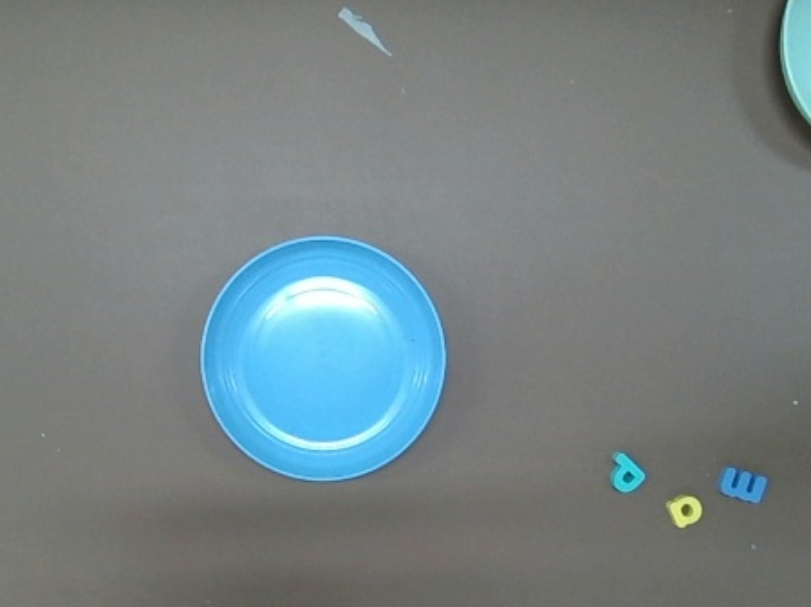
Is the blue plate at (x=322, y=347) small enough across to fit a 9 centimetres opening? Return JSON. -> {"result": false}
